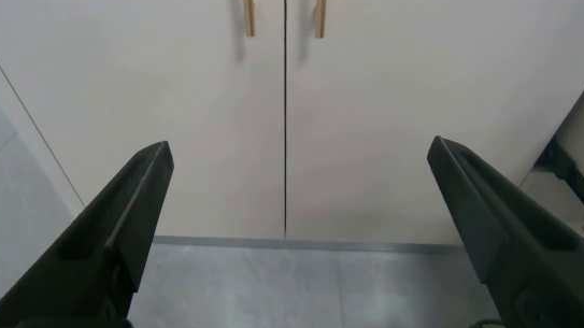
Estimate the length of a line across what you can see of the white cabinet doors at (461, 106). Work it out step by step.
Actual span ~ 39.9 cm
Edges: (287, 106), (571, 106)
Span in pixels = 571 - 287 = 284 px
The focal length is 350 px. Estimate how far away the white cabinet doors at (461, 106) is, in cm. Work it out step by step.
Distance from the camera = focal length * actual span / span in pixels = 350 * 39.9 / 284 = 49.2 cm
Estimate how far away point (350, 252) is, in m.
0.82
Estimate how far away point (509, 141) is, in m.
0.53
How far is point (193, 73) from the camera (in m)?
0.47
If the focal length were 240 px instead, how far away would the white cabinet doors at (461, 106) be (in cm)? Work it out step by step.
Distance from the camera = focal length * actual span / span in pixels = 240 * 39.9 / 284 = 33.7 cm
